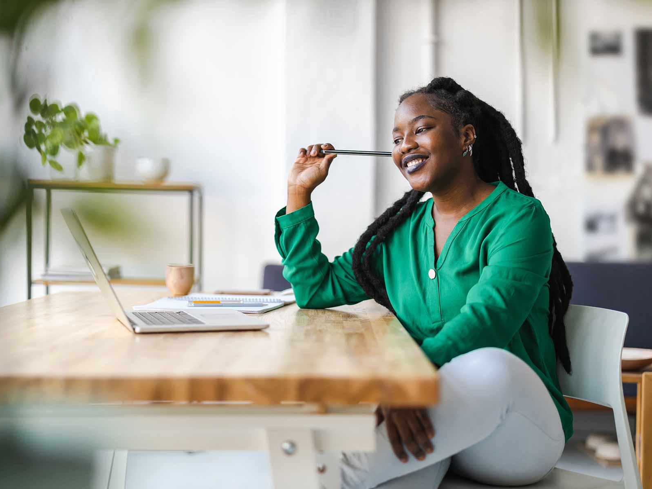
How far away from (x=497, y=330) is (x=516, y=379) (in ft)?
0.56

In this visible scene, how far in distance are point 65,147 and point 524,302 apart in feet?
3.06

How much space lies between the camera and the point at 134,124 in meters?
0.26

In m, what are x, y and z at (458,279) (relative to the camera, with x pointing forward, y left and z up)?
(1.24, -0.26, -0.07)

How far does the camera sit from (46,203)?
0.23 metres

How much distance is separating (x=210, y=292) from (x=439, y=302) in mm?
637

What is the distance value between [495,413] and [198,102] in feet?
6.98

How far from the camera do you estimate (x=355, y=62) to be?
9.61ft

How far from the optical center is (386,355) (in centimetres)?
73

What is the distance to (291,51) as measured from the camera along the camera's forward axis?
114 inches

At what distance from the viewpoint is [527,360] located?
1.14m

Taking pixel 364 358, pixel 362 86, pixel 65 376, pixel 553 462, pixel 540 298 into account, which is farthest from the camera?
pixel 362 86

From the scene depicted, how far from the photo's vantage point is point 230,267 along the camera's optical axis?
3084mm

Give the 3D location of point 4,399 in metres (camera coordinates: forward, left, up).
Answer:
(0.54, 0.27, -0.13)

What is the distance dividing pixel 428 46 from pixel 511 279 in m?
2.16

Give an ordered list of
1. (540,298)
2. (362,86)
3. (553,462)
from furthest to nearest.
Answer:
(362,86)
(540,298)
(553,462)

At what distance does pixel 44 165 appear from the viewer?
23cm

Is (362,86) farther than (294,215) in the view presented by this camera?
Yes

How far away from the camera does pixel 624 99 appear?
9.57 feet

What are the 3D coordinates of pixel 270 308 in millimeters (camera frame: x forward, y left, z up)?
(1267, 110, -128)

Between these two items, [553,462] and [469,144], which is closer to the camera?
[553,462]

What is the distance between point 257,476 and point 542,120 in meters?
2.05

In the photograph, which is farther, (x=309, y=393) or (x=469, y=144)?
(x=469, y=144)
